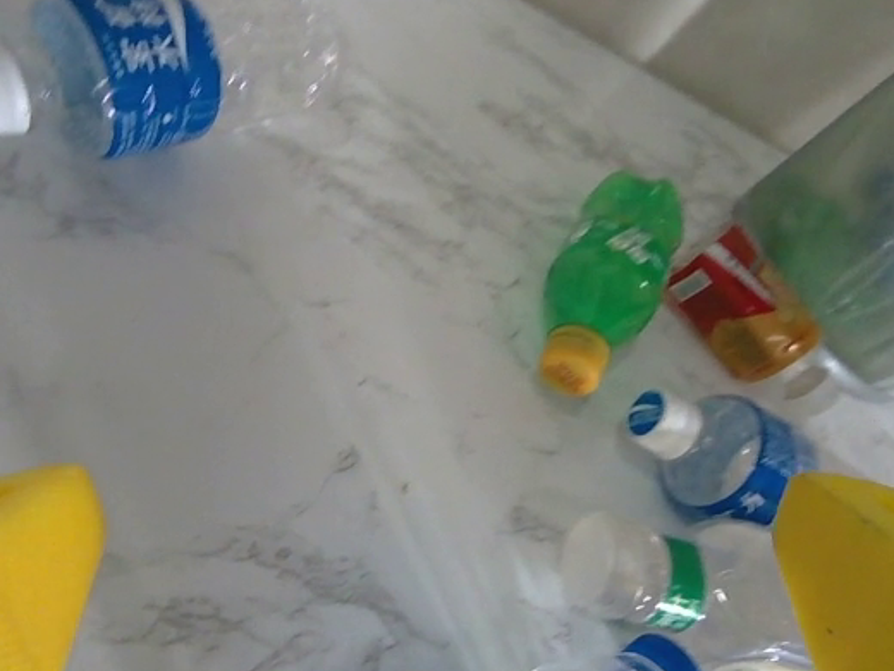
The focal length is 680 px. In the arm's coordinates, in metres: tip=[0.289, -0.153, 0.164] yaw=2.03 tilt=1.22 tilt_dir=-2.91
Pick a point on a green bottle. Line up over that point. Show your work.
Green bottle: pixel (614, 253)
Going straight down, the gripper lands at: (162, 646)
Offset right in the image ≈ 0.165 m
Offset up in the image ≈ 0.191 m
Image right, in the arm's axes = (cos(yaw), sin(yaw)) = (cos(2.03), sin(2.03)) = (-0.443, 0.896)
Image up, in the arm's axes = (-sin(yaw), cos(yaw)) = (-0.896, -0.443)
Move = offset right · image right + offset up · image up = 0.165 · (-0.443, 0.896) + 0.191 · (-0.896, -0.443) = (-0.244, 0.063) m
Target = tip + move = (0.289, -0.153) + (-0.244, 0.063) = (0.045, -0.090) m
Distance to move = √((-0.244)² + 0.063²) = 0.252 m
Lined up before moving (within 0.02 m)? 0.252 ≥ 0.02, so no
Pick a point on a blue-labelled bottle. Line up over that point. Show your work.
Blue-labelled bottle: pixel (126, 49)
Going straight down, the gripper lands at: (162, 646)
Offset right in the image ≈ -0.072 m
Offset up in the image ≈ 0.173 m
Image right, in the arm's axes = (cos(yaw), sin(yaw)) = (cos(2.03), sin(2.03)) = (-0.443, 0.896)
Image up, in the arm's axes = (-sin(yaw), cos(yaw)) = (-0.896, -0.443)
Move = offset right · image right + offset up · image up = -0.072 · (-0.443, 0.896) + 0.173 · (-0.896, -0.443) = (-0.123, -0.141) m
Target = tip + move = (0.289, -0.153) + (-0.123, -0.141) = (0.166, -0.294) m
Distance to move = √((-0.123)² + (-0.141)²) = 0.187 m
Lined up before moving (within 0.02 m)? 0.187 ≥ 0.02, so no
